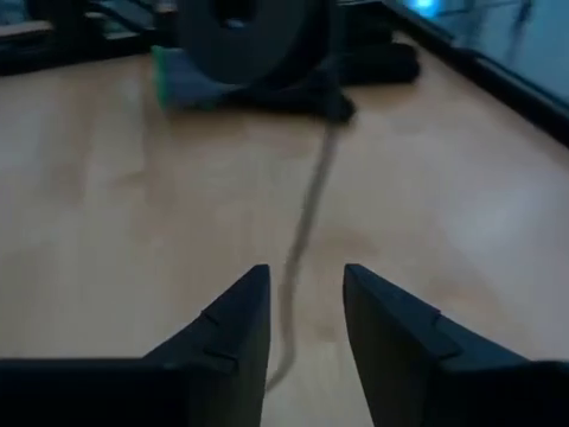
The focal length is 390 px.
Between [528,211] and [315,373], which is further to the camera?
[528,211]

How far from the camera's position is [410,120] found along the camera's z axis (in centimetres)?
31.8

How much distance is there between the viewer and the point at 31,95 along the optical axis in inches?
15.19

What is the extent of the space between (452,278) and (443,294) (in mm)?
12

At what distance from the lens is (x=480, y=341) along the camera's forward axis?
0.215ft

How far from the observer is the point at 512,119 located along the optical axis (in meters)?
0.31

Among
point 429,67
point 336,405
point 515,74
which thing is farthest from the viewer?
point 429,67

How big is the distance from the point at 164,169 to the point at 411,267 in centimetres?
18.8

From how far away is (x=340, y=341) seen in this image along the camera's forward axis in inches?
7.33

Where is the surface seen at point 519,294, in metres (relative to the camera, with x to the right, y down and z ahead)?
(0.120, 0.041, 0.200)

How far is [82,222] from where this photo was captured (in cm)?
25.2

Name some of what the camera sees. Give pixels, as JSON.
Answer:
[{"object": "wire", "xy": [306, 214]}]

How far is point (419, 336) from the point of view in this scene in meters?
0.07

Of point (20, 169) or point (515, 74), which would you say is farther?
point (515, 74)

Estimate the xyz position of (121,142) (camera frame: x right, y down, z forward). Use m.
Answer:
(-0.136, -0.059, 0.316)

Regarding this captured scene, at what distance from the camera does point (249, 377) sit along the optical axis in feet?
0.22

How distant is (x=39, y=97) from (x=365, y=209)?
348 millimetres

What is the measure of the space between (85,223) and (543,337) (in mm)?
267
